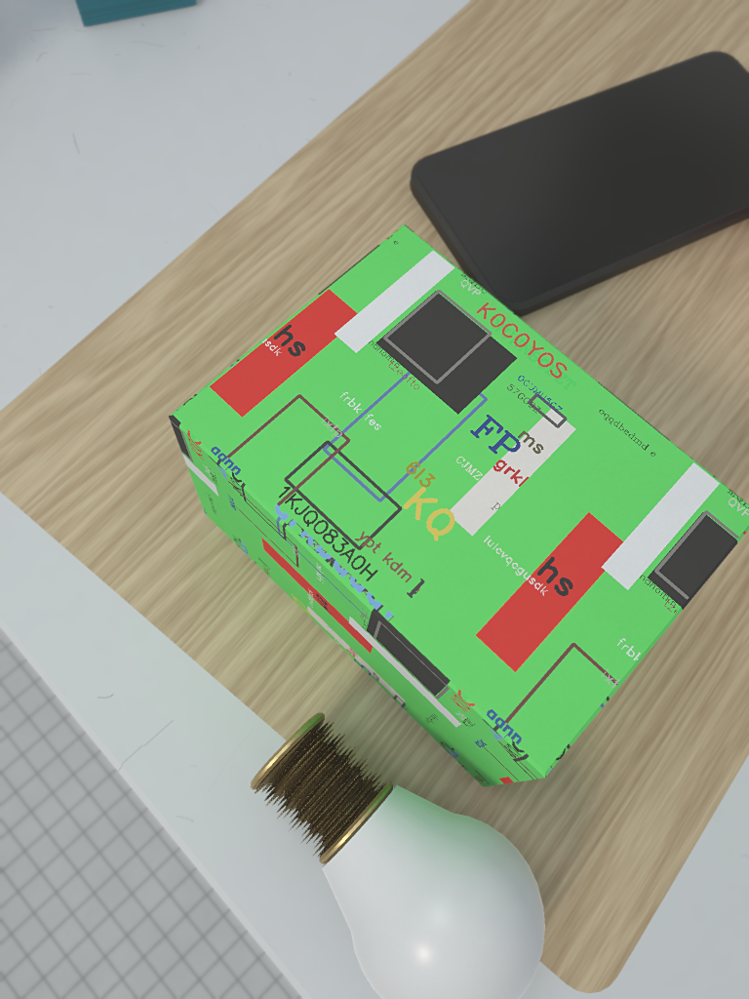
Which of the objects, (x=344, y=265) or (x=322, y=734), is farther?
(x=344, y=265)

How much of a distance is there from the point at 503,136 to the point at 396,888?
254 mm

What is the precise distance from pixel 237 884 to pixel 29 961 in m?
0.736

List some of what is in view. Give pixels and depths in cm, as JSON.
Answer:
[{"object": "phone", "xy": [595, 182], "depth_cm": 29.3}]

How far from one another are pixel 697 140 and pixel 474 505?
0.208 meters

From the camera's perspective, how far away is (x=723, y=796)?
0.226 metres

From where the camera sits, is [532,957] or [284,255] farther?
[284,255]

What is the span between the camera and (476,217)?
0.284m

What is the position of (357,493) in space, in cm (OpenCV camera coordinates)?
(-0.4, -0.1, 18.0)

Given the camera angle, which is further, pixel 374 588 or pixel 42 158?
pixel 42 158

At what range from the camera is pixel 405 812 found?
187 millimetres

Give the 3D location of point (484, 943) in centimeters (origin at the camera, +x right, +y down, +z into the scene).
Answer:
(2.3, 9.3, 16.9)

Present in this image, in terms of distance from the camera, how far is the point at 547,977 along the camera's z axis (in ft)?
0.681

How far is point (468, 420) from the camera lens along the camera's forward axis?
18.9 centimetres

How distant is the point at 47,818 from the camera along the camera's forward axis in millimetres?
832

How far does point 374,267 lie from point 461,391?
40 millimetres

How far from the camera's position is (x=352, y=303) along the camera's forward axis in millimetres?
198

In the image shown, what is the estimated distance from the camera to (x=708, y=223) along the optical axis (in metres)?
0.290
